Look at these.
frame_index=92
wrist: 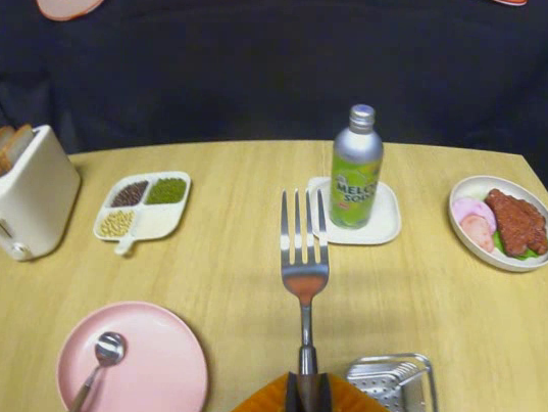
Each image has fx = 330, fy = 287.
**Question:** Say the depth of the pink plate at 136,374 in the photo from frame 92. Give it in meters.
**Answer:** 0.327

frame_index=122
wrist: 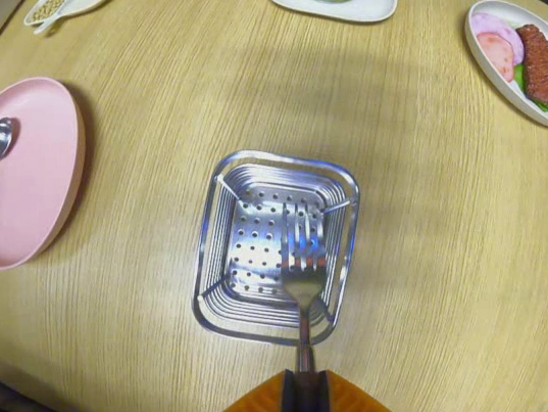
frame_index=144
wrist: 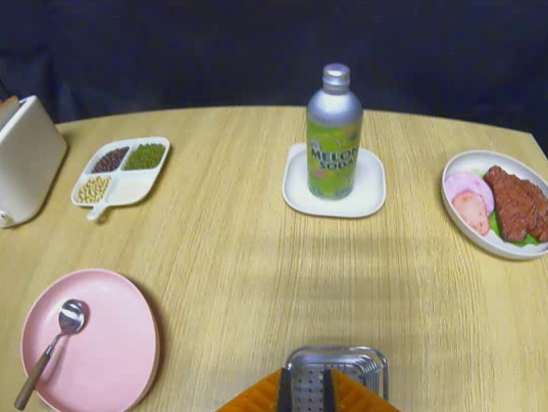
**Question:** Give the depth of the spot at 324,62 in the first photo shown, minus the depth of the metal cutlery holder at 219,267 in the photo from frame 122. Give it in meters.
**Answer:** 0.319

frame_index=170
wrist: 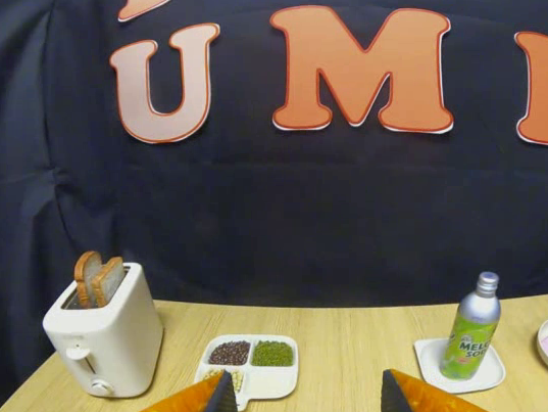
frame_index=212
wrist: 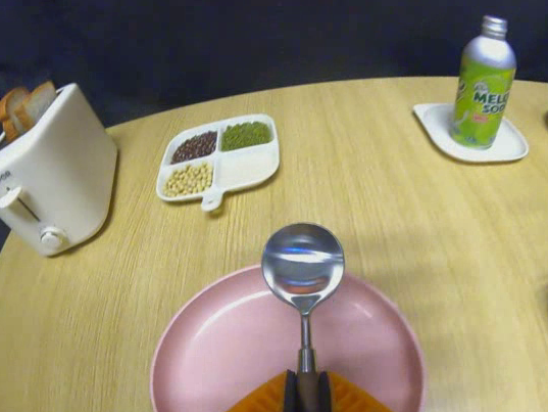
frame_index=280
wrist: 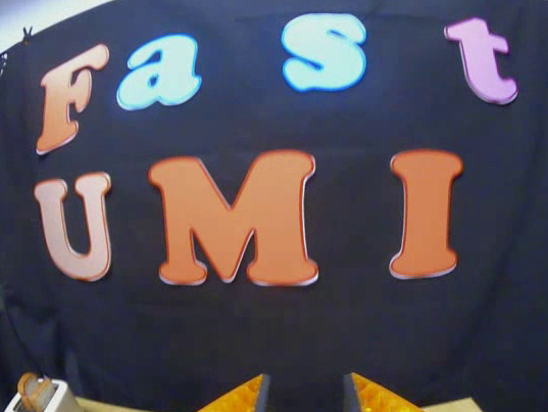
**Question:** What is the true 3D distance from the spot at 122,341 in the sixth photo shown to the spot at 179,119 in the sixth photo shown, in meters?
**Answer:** 0.655

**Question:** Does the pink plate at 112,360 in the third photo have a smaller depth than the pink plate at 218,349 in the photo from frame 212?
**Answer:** no

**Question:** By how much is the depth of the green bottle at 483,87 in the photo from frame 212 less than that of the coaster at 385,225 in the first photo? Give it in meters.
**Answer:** 0.169

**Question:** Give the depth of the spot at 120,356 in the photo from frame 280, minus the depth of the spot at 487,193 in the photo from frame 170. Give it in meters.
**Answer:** 0.175

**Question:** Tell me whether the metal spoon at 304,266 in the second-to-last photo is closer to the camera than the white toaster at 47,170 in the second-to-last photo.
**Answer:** yes

